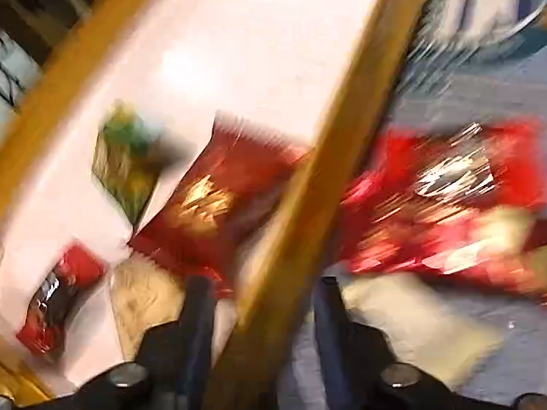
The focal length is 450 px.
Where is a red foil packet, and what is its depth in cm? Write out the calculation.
Pixel: (229, 190)
Edge pixels: (180, 180), (262, 223)
Apparent span = √((262 − 180)² + (223 − 180)²) = 93 px
Real span ≈ 3.6 cm
Depth = focal length × real span ÷ apparent span = 450 × 3.6 ÷ 93 = 17.4 cm
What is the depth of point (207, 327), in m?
0.101
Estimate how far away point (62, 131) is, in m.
0.305
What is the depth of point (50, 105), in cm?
29.5
